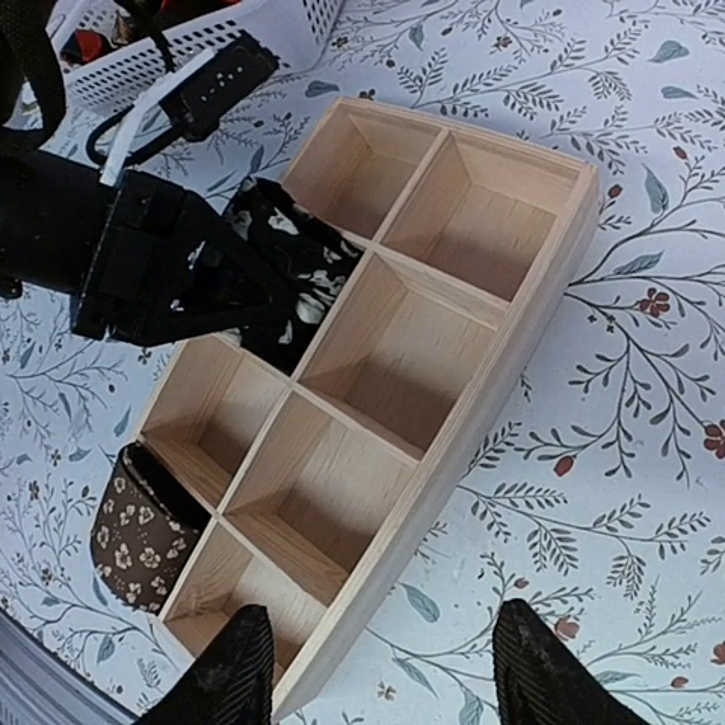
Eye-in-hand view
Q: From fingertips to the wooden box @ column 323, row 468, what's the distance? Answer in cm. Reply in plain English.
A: Measured from the fingertips, the wooden box is 18.0 centimetres away.
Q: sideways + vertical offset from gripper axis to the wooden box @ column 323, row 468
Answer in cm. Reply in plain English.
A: The sideways and vertical offset from the gripper's axis to the wooden box @ column 323, row 468 is 2.8 centimetres to the left and 8.1 centimetres down.
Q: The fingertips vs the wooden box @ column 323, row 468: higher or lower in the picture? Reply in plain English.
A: In the picture, the fingertips appear lower than the wooden box @ column 323, row 468.
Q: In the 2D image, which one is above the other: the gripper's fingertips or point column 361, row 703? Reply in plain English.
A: In the 2D image, the gripper's fingertips are above point column 361, row 703.
